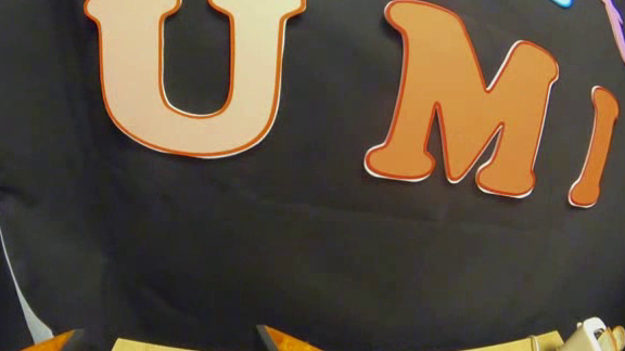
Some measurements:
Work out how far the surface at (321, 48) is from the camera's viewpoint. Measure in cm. approximately 46.8 cm
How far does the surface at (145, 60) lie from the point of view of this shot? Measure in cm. approximately 45.0 cm
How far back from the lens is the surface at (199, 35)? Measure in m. approximately 0.448 m
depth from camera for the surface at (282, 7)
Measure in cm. approximately 44.4 cm
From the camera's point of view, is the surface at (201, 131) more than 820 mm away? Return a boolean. false
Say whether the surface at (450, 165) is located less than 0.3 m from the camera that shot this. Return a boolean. false
